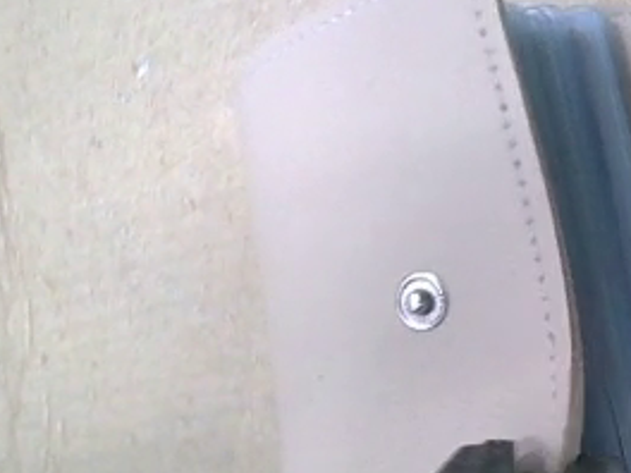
Q1. Guess how far the spot at pixel 156,347 is from the lens. Answer in centimetres. Just the number.
A1. 22.8

Q2. Estimate the distance that separates the spot at pixel 340,216 and the spot at pixel 486,189. Answer in centimetres. Just the number.
A2. 2.8

Q3. Identify whichever of the spot at pixel 5,48 and the spot at pixel 486,189 lies farther from the camera.
A3. spot at pixel 5,48

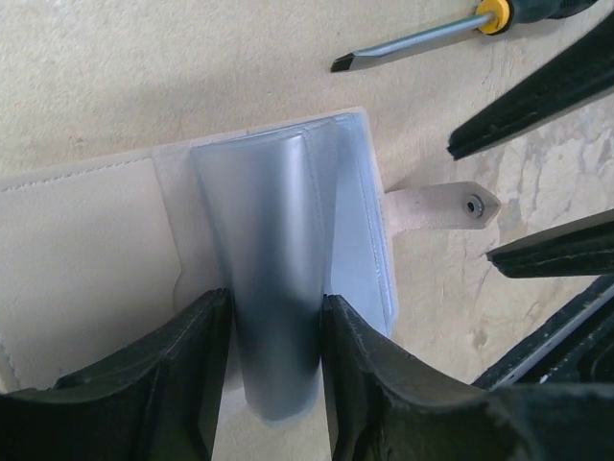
Q4. Guess how far the spot at pixel 287,357 is from the lens. Answer in centimetres. Just the number.
A4. 13.8

Q5. Estimate the distance that separates the spot at pixel 307,287 and the spot at pixel 158,383. Answer in centimetres. Just the number.
A5. 6.7

Q6. Identify whichever of the spot at pixel 158,383 and the spot at pixel 554,317 lies farther from the camera.
A6. spot at pixel 554,317

